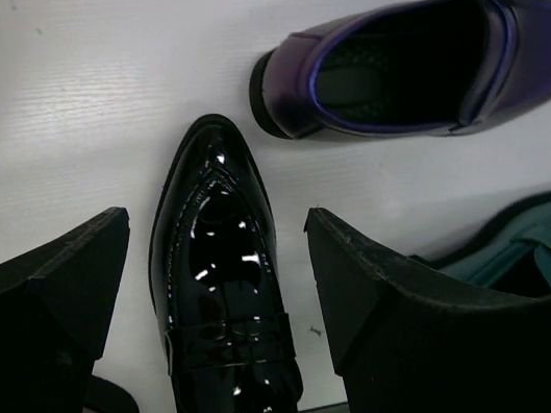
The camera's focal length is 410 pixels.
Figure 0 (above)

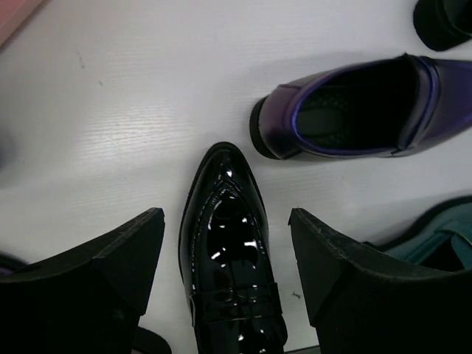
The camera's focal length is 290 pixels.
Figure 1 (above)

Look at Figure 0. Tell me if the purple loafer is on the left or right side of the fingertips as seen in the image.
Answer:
right
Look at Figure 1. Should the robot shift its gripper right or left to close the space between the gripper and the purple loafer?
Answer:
right
